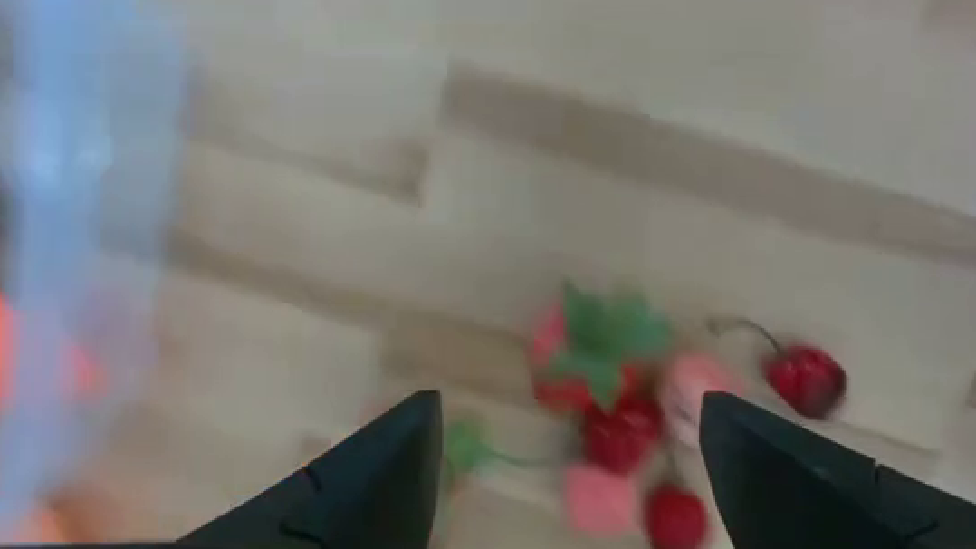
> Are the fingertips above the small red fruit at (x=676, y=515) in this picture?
yes
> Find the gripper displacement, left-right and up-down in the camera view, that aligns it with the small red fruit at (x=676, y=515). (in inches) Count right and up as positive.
1, -3
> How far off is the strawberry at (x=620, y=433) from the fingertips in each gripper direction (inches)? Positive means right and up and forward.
1, -2, 2
